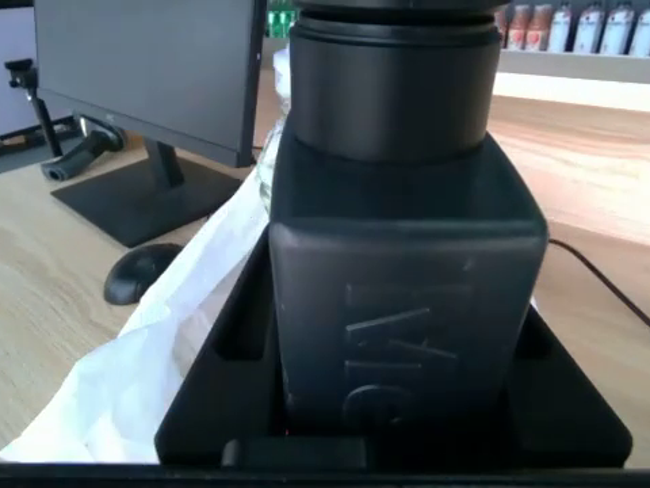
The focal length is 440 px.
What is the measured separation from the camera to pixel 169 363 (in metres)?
0.31

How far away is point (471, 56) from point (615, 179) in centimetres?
47.5

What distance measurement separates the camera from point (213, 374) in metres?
0.08

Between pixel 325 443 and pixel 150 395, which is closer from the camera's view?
pixel 325 443

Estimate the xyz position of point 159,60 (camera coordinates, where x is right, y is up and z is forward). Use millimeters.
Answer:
(-167, 185, 453)

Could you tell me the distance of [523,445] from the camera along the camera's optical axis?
0.06 m

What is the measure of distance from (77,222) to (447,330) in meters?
0.61

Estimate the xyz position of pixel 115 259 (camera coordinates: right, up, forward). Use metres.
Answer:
(-0.226, -0.018, 0.488)

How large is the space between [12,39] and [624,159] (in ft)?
3.43

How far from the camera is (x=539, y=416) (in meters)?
0.07

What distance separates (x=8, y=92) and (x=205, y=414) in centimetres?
108.3

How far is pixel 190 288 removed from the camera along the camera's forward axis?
0.33 metres

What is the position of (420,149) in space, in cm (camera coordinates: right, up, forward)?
(1.4, 1.4, 6.4)

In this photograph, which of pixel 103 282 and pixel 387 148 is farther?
pixel 103 282

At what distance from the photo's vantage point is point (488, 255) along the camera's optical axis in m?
0.06

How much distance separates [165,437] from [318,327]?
0.03 meters

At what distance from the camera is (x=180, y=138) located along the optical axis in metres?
0.45

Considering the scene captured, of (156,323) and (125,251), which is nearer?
(156,323)

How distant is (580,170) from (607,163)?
2.5 centimetres

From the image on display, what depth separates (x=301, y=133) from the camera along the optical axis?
0.07m

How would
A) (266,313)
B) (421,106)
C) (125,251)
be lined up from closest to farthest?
(421,106)
(266,313)
(125,251)

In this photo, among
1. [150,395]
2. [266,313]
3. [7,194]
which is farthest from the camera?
[7,194]

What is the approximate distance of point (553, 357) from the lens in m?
0.08
